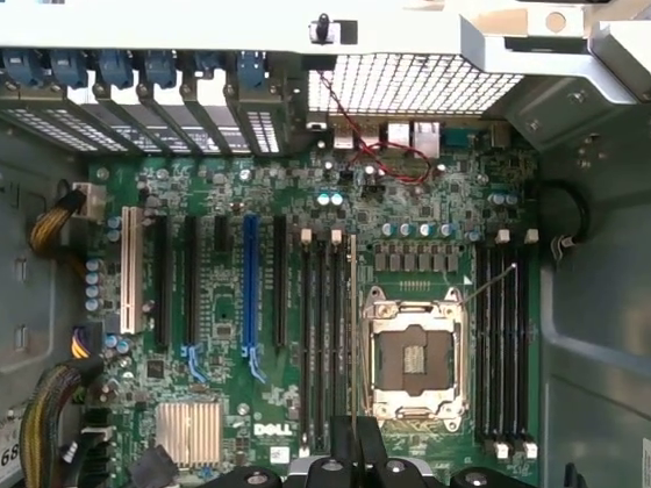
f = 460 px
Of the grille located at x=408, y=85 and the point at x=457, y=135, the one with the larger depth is the point at x=457, y=135.
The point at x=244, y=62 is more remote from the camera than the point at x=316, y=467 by 9.5 cm.
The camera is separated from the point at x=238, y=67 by 20.5 cm.
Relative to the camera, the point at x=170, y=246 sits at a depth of 31.9 cm.
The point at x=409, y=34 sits 18.0 cm from the camera.
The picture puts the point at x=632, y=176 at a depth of 24.0 cm.
